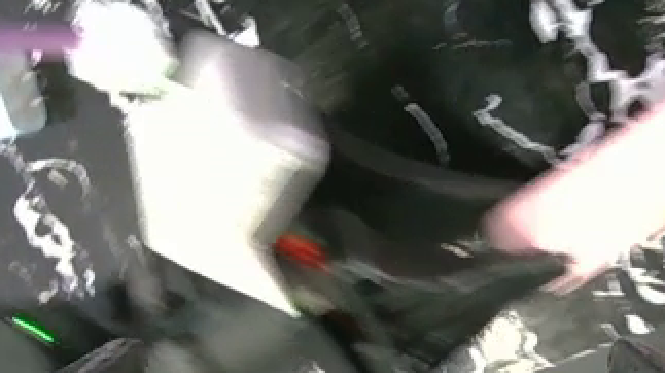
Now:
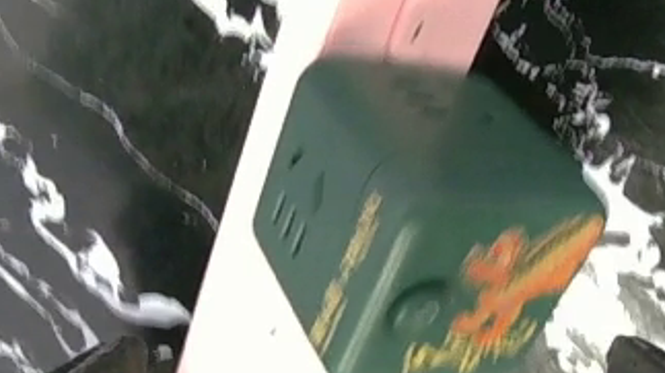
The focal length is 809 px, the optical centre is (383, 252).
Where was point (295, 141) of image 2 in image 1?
moved
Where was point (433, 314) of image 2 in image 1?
moved
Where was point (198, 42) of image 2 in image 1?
out of view
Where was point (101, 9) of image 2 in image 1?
out of view
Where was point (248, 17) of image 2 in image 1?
out of view
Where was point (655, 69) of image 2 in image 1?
out of view
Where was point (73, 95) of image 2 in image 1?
out of view
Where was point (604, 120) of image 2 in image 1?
out of view
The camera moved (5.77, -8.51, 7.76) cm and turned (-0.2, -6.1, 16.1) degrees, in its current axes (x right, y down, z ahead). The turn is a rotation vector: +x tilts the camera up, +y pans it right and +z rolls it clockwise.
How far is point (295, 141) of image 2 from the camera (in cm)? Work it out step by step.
In image 1: it moved, so can't triangulate
Depth by eye: about 17.7 cm
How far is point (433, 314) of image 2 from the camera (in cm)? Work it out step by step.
In image 1: it moved, so can't triangulate
Depth by eye: about 16.5 cm
